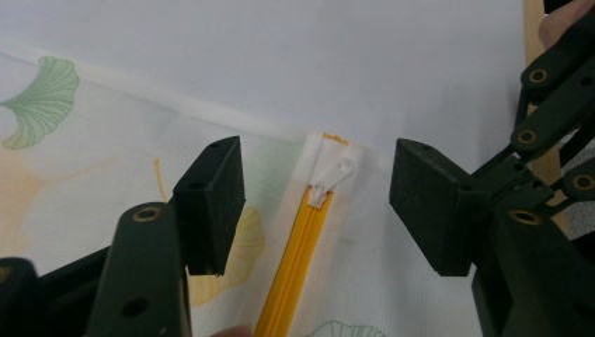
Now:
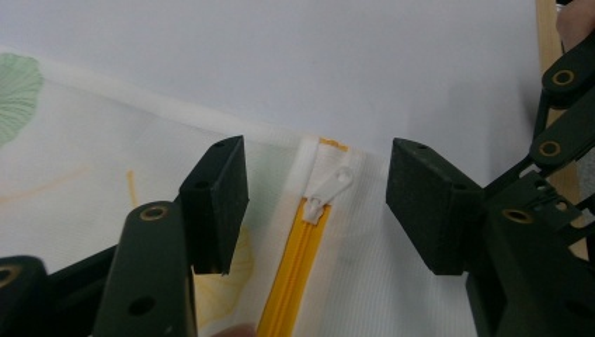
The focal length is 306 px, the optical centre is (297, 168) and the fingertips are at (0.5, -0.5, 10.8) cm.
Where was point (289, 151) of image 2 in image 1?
[297, 145]
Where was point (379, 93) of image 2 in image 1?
[379, 95]
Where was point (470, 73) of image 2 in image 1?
[462, 78]
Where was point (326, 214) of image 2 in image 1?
[329, 199]
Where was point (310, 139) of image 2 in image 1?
[315, 135]
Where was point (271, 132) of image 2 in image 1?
[280, 128]
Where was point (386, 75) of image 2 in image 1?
[385, 78]
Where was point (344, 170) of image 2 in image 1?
[345, 161]
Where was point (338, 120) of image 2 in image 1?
[341, 118]
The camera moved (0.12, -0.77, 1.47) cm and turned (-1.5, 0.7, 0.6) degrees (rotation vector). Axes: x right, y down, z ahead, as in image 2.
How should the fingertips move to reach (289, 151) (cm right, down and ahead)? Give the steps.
Match in image 1: (297, 145)
Lens distortion: small
Without the rotation = (297, 145) rotated by (1.5, -0.7, -0.6) degrees = (293, 137)
Disparity in y = 137 - 151 = -14 px
Pixels from centre = 137 - 168 = -31 px
Depth = (focal length × move down - pixels from centre × move ahead) / disparity = (306 × (-0.77) - (-31) × 1.47) / (-14) = (-235.62 - (-45.57)) / (-14) = -190.05 / (-14) = 13.6 cm
Right of the camera = (x - centre x) × depth / focal length = (289 - 297) × 13.6 / 306 = -0.4 cm
Down from the camera = (y - centre y) × depth / focal length = (151 - 168) × 13.6 / 306 = -0.8 cm
Offset = (right, down, depth) - fingertips = (-0.4, -0.8, 13.6) - (0.5, -0.5, 10.8) = (-0.9, -0.3, 2.8) cm
Between the fingers? no
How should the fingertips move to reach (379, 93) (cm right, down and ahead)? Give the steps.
Match in image 1: (379, 95)
Lens distortion: small
Without the rotation = (379, 95) rotated by (1.5, -0.7, -0.6) degrees = (375, 86)
Disparity in y = 86 - 93 = -7 px, too small to triangulate
Estimated depth ≈ 15.3 cm
Right of the camera = (x - centre x) × depth / focal length = (379 - 297) × 15.3 / 306 = 4.1 cm
Down from the camera = (y - centre y) × depth / focal length = (93 - 168) × 15.3 / 306 = -3.8 cm
Offset = (right, down, depth) - fingertips = (4.1, -3.8, 15.3) - (0.5, -0.5, 10.8) = (3.6, -3.3, 4.5) cm
Between the fingers? no
